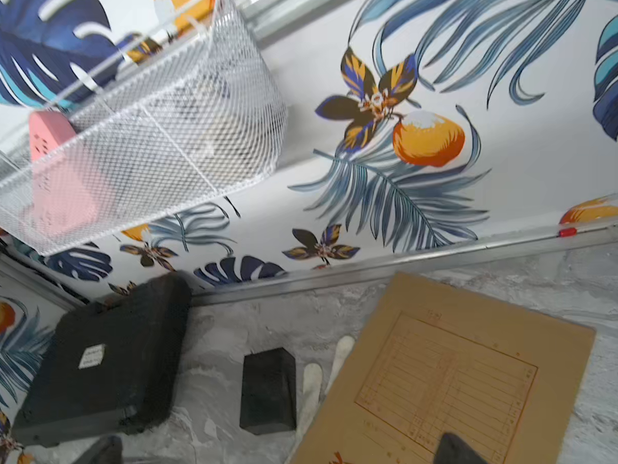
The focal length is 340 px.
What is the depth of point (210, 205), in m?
0.570
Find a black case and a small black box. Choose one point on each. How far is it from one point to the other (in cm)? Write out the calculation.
Black case: pixel (106, 397), depth ~ 60.2 cm
Small black box: pixel (269, 367), depth ~ 51.2 cm
Offset across the image ~ 29.9 cm
Depth offset = 60.2 - 51.2 = 9.0 cm
Distance = sqrt(offset across the image**2 + depth offset**2) = sqrt(29.9**2 + 9.0**2) = 31.2 cm
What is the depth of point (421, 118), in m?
0.395
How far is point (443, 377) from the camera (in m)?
0.429
